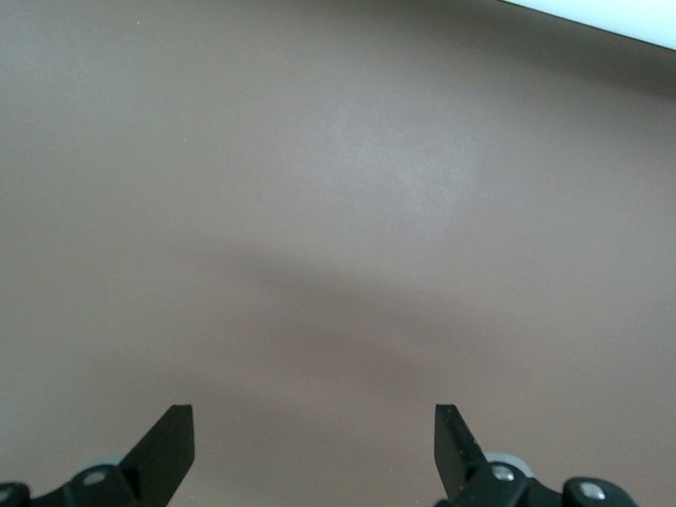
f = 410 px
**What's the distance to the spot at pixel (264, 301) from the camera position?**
It's about 58.2 cm away.

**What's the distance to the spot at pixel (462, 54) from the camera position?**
It's about 52.6 cm away.

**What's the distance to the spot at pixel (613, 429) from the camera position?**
It's about 55.6 cm away.

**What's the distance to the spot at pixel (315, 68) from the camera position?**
It's about 54.5 cm away.

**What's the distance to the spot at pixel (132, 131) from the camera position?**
It's about 57.6 cm away.

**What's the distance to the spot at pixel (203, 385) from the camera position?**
It's about 60.3 cm away.

